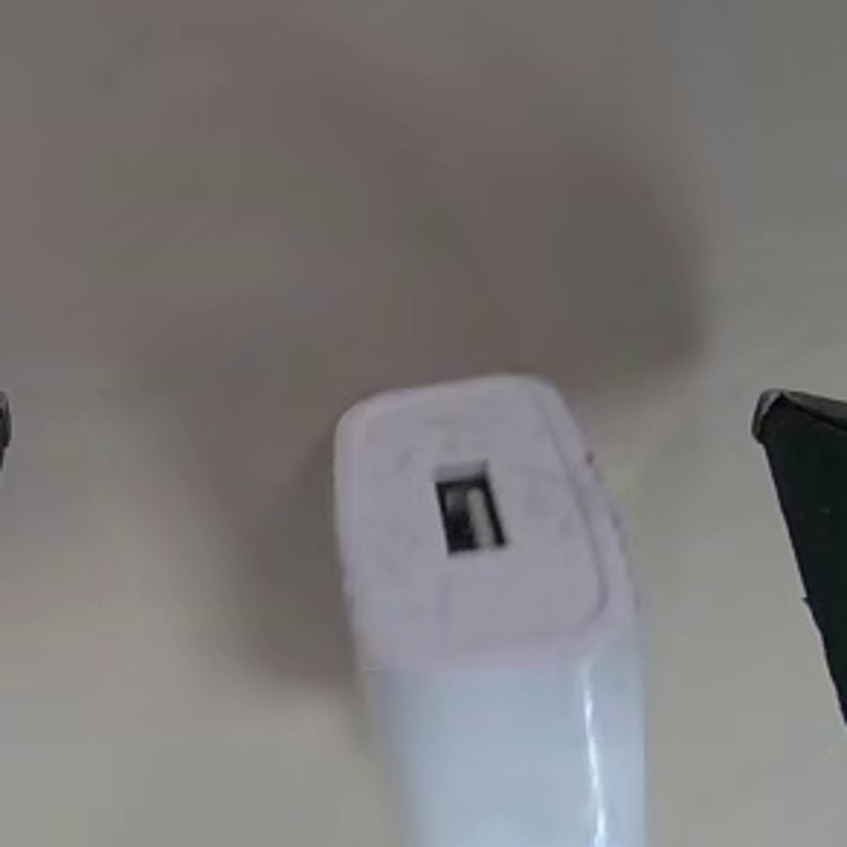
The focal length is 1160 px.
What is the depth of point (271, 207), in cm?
10.3
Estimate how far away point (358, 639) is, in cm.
9.3
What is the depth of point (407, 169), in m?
0.101
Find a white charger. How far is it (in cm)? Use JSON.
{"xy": [494, 665], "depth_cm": 8.7}
